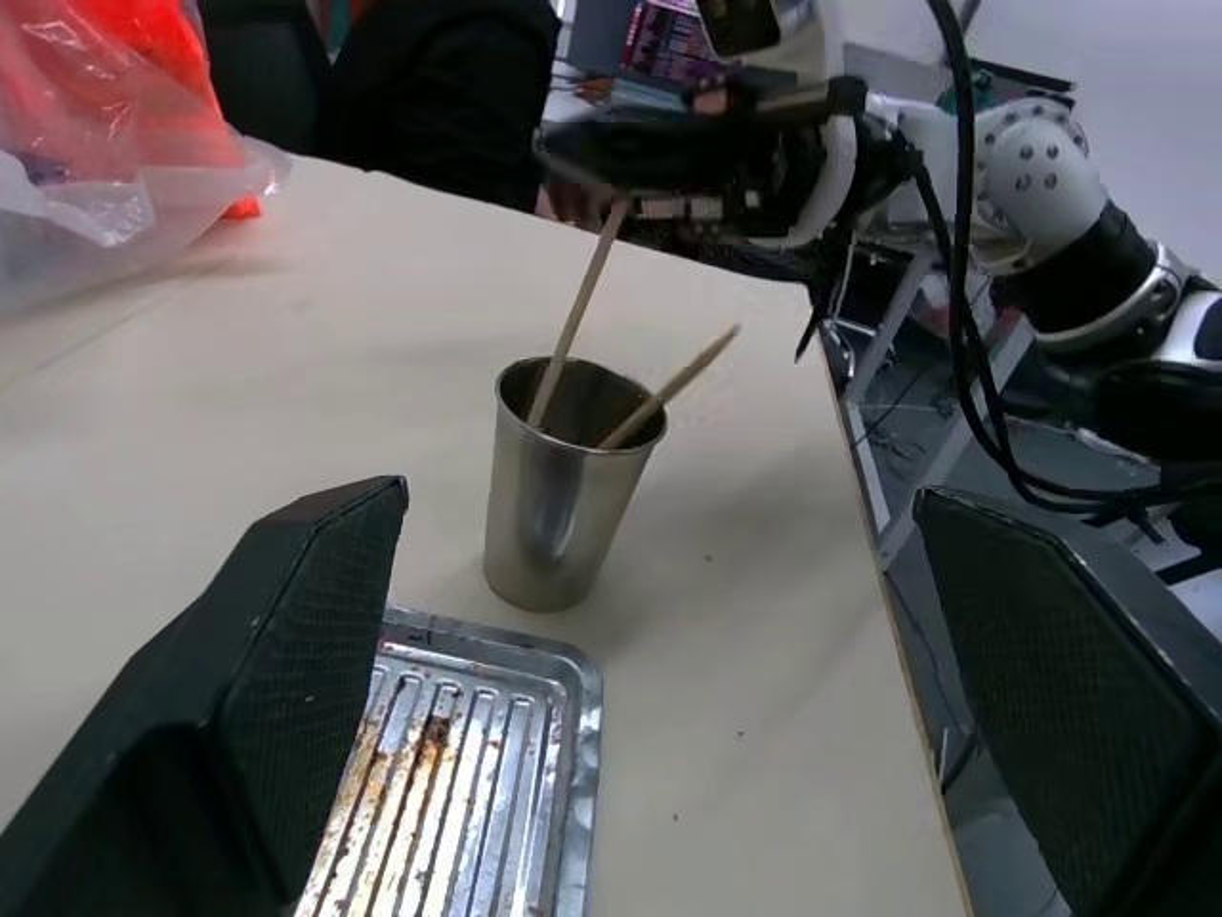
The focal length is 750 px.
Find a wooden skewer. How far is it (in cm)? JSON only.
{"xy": [545, 392], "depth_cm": 28.4}
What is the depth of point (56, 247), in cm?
38.0
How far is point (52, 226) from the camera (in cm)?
37.3
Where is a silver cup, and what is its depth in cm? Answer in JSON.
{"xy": [562, 491], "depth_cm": 26.2}
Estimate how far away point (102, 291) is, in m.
0.419
